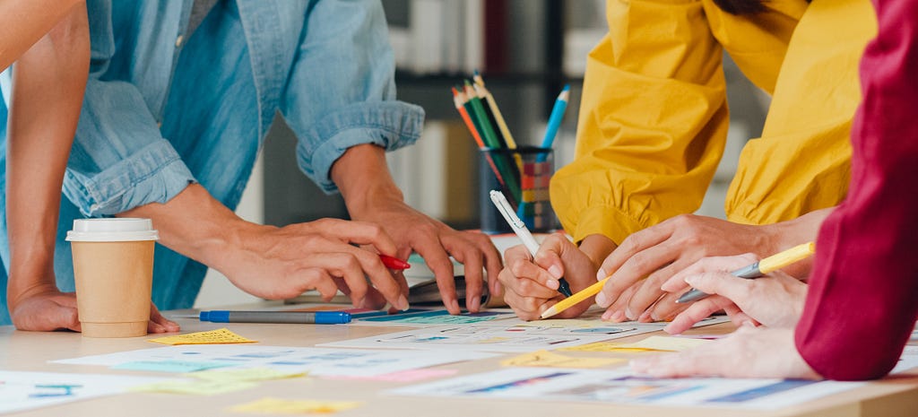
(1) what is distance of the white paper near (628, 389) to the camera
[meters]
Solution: Maybe 1.097 meters.
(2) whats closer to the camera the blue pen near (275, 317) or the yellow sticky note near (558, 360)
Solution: The nearer one is the yellow sticky note.
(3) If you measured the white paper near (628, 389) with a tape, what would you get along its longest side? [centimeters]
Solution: Probably 28.6 centimeters.
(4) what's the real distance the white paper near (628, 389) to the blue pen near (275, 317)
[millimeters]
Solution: Just about 522 millimeters.
